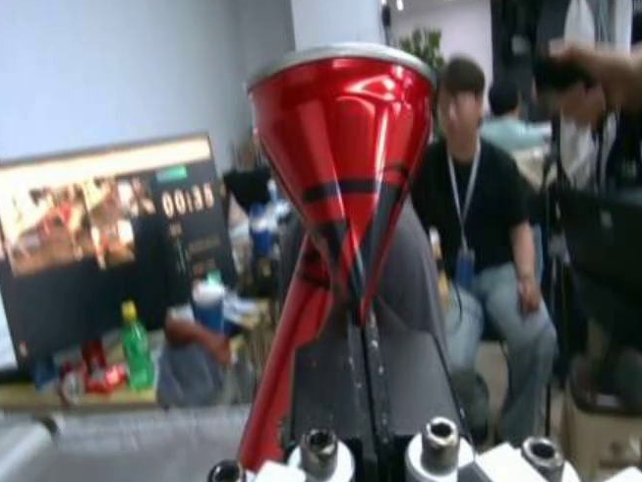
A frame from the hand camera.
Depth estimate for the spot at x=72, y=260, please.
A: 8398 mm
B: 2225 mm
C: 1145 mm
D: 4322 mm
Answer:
C
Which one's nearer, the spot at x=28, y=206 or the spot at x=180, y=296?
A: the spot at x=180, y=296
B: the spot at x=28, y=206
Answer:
B
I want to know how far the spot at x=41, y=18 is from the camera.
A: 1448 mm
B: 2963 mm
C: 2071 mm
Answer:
B
